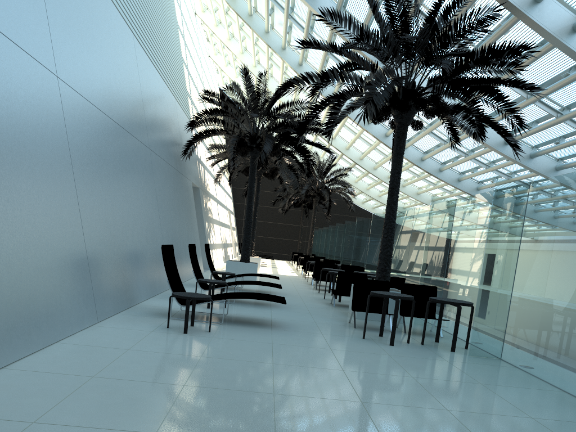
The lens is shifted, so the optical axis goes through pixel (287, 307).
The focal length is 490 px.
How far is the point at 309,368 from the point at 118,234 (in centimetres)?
451

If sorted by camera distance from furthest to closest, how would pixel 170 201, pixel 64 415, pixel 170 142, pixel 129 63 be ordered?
pixel 170 142
pixel 170 201
pixel 129 63
pixel 64 415

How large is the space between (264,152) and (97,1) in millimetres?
6118

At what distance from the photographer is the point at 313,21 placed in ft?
57.4

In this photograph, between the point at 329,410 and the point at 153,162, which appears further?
the point at 153,162

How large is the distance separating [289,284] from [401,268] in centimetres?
511

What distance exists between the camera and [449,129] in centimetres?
1168

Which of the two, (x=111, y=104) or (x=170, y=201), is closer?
(x=111, y=104)

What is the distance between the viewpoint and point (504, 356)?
7352 millimetres

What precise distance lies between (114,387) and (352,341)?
4212 millimetres

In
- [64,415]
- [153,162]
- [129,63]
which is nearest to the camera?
[64,415]

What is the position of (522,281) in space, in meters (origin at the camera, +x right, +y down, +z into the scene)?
(3.37, -0.37, 7.06)

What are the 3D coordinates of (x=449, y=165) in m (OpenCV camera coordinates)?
(6.78, -5.96, 20.64)

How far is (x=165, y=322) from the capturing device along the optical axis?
24.6ft

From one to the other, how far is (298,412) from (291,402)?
0.24m

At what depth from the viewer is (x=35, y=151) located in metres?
5.53

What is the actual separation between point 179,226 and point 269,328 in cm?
721

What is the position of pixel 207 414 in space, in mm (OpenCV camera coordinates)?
(-623, 836, 3809)

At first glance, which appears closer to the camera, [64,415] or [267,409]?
[64,415]

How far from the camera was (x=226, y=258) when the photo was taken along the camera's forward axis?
92.5ft

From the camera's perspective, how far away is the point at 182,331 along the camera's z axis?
6.94 meters

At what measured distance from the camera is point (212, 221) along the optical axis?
75.5 feet

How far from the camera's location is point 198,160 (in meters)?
20.2
